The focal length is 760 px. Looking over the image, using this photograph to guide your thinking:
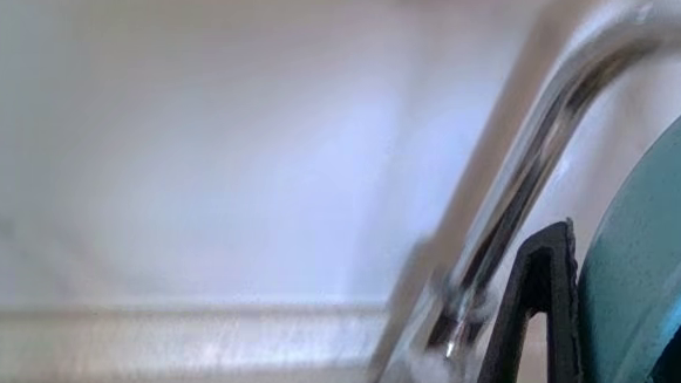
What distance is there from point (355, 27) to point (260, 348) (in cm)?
21.8

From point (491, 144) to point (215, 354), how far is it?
0.22m

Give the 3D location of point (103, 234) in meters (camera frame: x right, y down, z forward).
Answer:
(-0.126, 0.025, 0.453)

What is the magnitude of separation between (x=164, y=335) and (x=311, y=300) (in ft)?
0.30

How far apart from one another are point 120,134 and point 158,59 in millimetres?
46

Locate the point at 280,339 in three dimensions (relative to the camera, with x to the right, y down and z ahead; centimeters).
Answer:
(-3.8, 9.8, 51.6)

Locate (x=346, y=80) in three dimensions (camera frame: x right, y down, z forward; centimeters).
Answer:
(0.5, -5.9, 43.3)

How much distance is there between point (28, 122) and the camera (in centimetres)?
40.9

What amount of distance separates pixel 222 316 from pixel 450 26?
228 mm

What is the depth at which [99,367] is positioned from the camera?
1.573ft

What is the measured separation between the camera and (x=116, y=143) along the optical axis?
16.72 inches

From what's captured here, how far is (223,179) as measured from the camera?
1.479ft

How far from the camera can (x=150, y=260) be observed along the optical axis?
0.47 meters

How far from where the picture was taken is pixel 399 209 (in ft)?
1.61

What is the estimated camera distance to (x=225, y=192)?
1.492 ft

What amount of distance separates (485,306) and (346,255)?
9.6 cm

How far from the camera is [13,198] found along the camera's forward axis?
1.404ft

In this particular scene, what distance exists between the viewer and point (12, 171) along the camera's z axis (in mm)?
420
